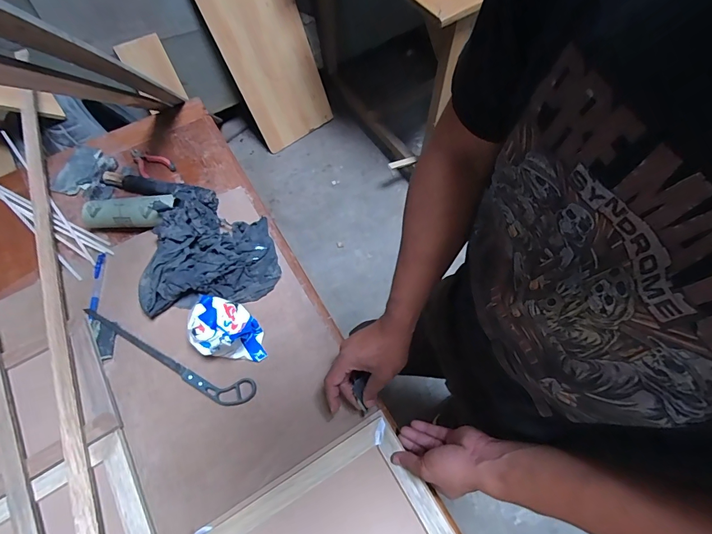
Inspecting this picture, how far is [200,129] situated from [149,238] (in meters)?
0.287

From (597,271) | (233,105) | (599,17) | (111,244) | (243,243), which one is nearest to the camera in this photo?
(599,17)

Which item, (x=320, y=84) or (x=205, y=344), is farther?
(x=320, y=84)

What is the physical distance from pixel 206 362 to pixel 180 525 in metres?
0.219

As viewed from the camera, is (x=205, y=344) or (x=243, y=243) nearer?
(x=205, y=344)

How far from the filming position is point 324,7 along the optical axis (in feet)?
5.207

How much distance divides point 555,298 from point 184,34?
1.682 m

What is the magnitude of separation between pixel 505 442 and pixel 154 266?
0.579m

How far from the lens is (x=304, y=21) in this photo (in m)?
1.615

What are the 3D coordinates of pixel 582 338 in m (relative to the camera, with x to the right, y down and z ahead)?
(0.165, 0.052, 0.279)

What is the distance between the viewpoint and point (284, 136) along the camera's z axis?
1.758m

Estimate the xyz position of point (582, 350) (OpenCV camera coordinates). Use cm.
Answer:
(16.9, 6.3, 28.6)

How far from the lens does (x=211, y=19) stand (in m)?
1.345

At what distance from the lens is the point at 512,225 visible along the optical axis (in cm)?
34.9

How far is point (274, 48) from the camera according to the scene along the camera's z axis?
1.556 meters

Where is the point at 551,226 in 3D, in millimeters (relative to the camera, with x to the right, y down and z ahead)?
(150, -31, 293)

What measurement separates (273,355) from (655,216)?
52.4 centimetres

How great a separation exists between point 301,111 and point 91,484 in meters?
1.599

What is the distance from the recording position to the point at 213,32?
4.556 feet

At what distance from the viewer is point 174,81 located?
1.489 m

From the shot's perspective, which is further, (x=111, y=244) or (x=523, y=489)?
(x=111, y=244)

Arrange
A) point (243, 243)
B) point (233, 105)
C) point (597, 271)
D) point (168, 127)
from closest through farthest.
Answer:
1. point (597, 271)
2. point (243, 243)
3. point (168, 127)
4. point (233, 105)

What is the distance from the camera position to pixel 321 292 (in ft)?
4.766
